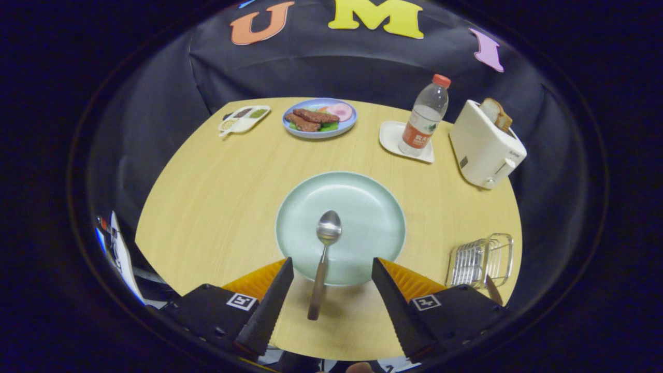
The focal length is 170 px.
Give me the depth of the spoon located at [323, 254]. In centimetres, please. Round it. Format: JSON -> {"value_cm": 21}
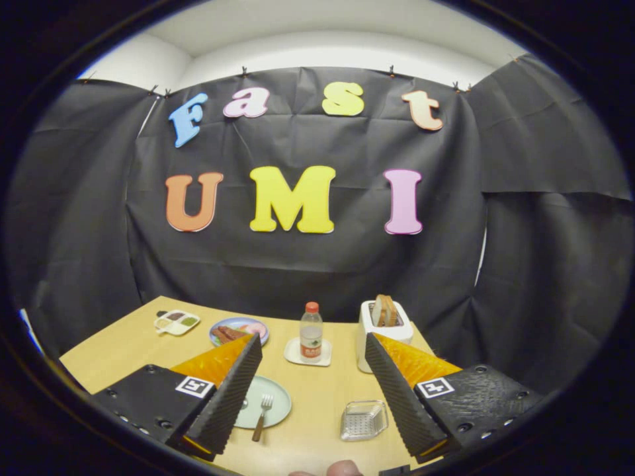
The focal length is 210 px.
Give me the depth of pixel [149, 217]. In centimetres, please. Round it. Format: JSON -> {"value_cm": 84}
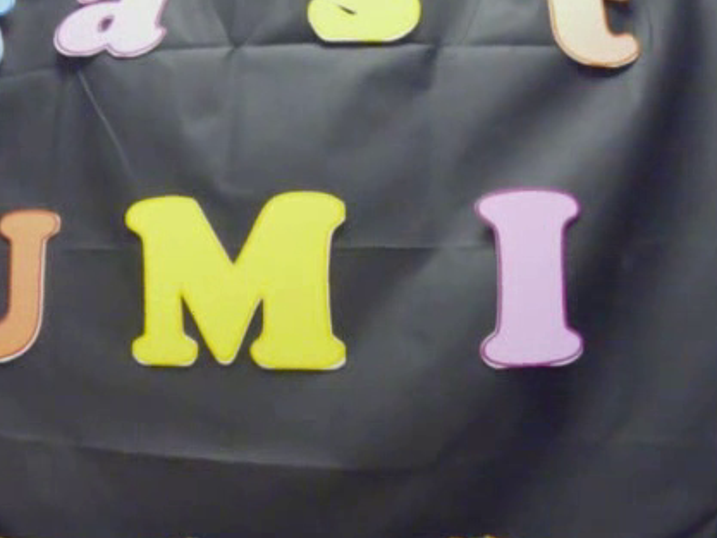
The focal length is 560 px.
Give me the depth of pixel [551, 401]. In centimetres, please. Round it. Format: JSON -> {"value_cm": 78}
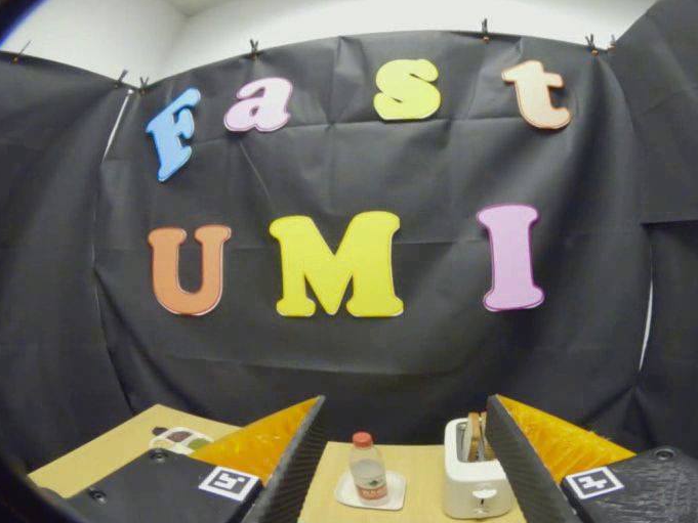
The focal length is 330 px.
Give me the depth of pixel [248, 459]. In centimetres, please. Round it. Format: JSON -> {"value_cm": 9}
